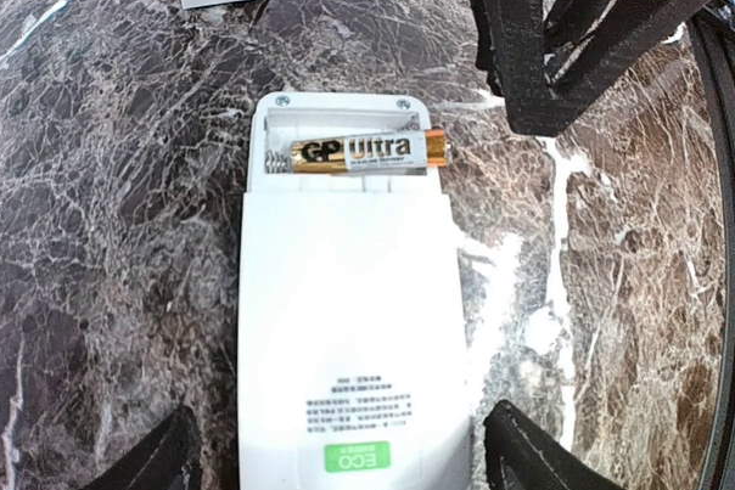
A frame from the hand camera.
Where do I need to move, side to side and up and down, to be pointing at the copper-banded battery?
1.4 centimetres to the right, 5.7 centimetres up

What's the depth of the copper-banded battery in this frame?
10.7 centimetres

